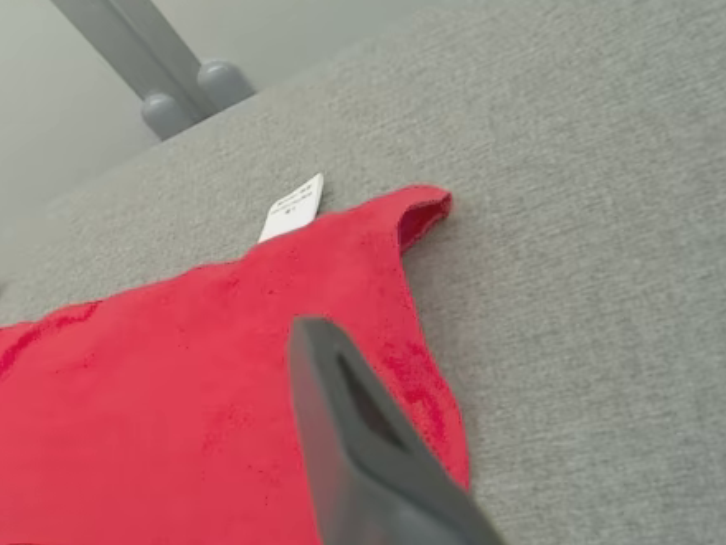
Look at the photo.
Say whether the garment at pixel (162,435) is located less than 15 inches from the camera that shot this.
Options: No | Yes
Yes
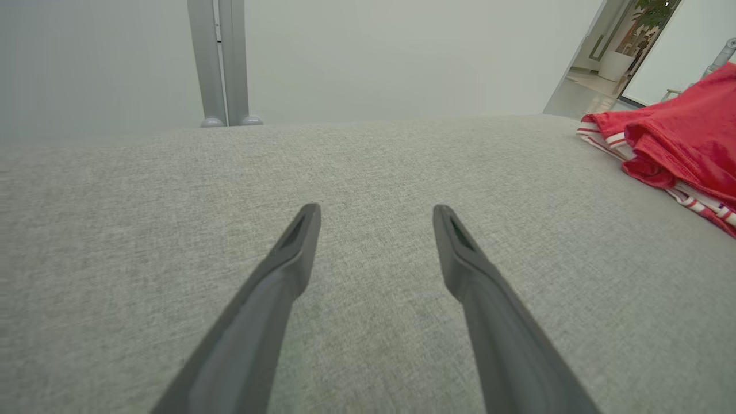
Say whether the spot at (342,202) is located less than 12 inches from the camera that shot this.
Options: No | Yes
Yes
